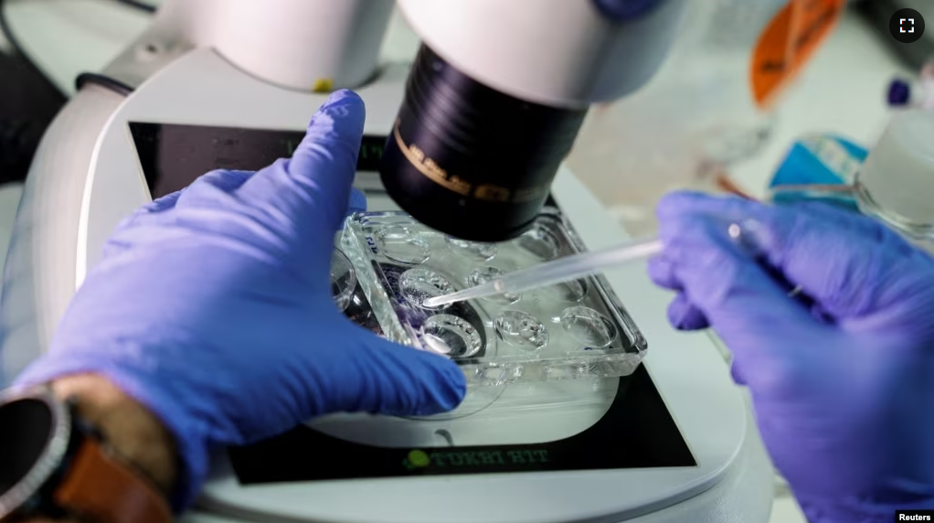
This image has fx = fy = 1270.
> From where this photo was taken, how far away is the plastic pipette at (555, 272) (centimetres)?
Its depth is about 43.3 centimetres.
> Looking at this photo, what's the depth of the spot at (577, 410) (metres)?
Roughly 0.447 metres.
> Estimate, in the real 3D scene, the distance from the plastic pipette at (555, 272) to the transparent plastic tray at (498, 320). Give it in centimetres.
It's about 3.1 centimetres.
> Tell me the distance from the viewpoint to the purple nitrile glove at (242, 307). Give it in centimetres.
38.7 centimetres, roughly.
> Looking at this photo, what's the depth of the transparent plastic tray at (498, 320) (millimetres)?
Maybe 450 millimetres.
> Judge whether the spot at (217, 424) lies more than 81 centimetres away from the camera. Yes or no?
no
